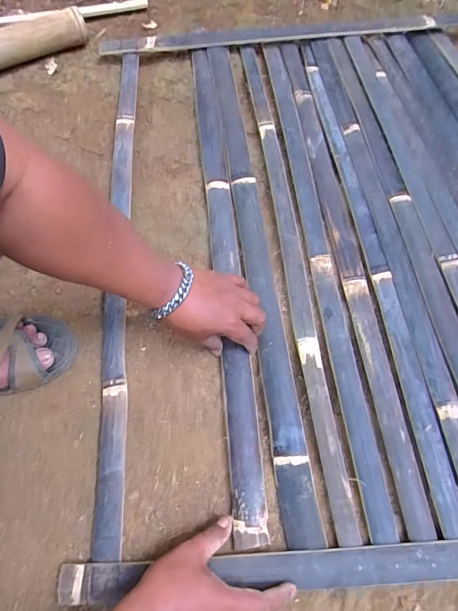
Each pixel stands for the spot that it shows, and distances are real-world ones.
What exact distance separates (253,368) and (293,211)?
25.3 cm

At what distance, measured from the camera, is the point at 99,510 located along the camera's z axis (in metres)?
0.470

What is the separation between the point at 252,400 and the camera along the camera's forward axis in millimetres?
508

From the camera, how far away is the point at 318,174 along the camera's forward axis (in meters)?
0.633

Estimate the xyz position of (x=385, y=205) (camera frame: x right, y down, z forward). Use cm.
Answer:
(23.5, -15.0, 60.4)

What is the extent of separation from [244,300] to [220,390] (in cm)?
12.5

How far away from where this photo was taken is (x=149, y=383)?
1.757 ft

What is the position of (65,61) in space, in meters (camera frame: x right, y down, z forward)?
(-0.318, -0.474, 0.783)

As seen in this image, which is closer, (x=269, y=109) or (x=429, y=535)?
(x=429, y=535)

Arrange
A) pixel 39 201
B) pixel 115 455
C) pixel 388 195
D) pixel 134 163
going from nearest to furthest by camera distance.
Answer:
pixel 39 201 → pixel 115 455 → pixel 388 195 → pixel 134 163

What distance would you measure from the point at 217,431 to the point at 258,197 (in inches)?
14.15

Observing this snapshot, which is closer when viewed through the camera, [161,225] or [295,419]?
[295,419]

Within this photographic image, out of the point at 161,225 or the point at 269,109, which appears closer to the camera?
the point at 161,225

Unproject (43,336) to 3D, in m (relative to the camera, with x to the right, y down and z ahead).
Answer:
(-0.253, 0.043, 0.550)

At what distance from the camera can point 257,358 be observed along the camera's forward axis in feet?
1.780

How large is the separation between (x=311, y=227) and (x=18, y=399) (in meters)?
0.474

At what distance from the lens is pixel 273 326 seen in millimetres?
543

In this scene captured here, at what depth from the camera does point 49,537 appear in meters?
0.471

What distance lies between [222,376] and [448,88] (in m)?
0.648

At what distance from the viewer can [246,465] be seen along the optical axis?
0.476 m

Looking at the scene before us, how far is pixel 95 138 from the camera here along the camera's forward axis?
71.9cm

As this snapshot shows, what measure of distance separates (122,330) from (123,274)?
0.631ft

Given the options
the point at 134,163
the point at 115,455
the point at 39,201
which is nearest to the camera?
the point at 39,201
